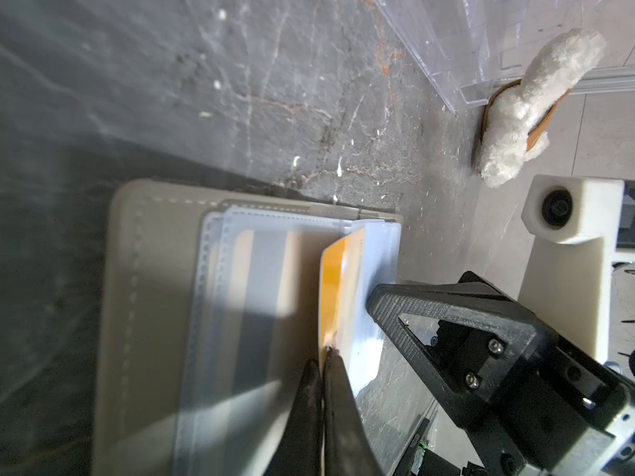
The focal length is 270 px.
distance from the gold card seen at 336,280 to the surface at 311,366 is roughly 28 mm
Between the surface at 572,384 and the surface at 566,106, the object deeper in the scene is the surface at 566,106.
The surface at 450,187 sits 324 mm from the camera.
